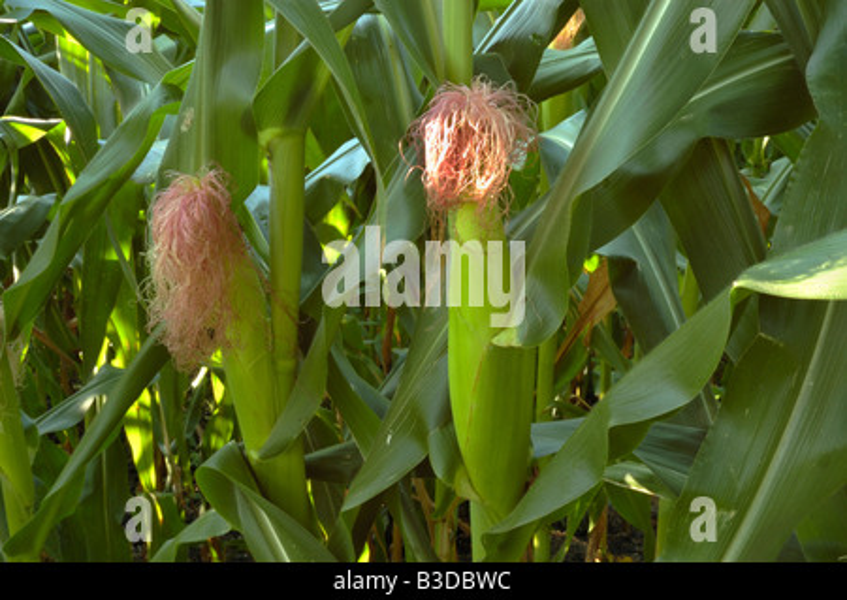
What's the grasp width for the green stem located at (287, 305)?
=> about 0.02 m
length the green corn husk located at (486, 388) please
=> about 0.23 m
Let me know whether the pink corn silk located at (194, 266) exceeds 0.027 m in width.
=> yep
